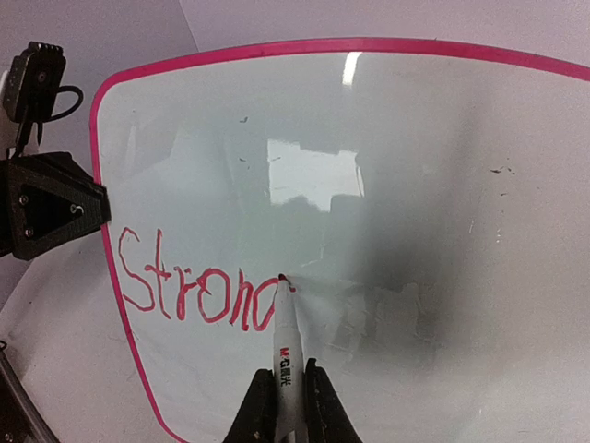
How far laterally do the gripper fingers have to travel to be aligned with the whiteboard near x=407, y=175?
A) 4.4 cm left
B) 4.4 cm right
B)
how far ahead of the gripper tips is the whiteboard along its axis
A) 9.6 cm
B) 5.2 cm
B)
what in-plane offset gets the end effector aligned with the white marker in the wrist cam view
0.2 cm left; 0.4 cm up
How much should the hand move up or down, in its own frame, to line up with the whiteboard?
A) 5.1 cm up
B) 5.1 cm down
A)
